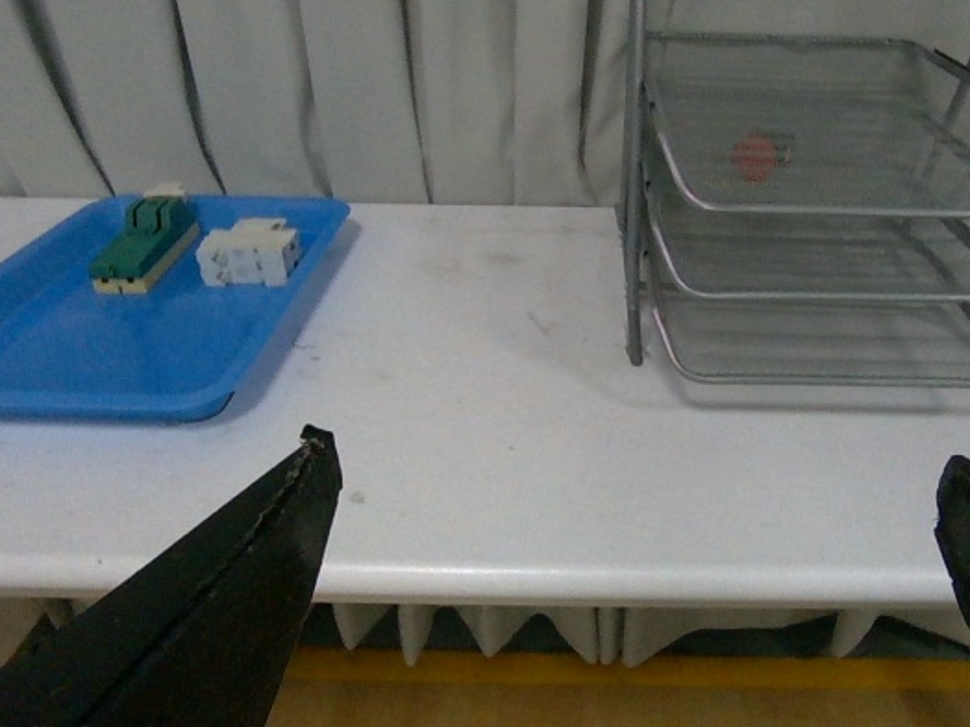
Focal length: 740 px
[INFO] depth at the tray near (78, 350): 55.8 cm
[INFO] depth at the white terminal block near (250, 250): 61.8 cm
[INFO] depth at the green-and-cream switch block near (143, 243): 63.7 cm
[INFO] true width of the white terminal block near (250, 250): 8.4 cm
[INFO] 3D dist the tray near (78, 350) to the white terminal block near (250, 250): 14.7 cm
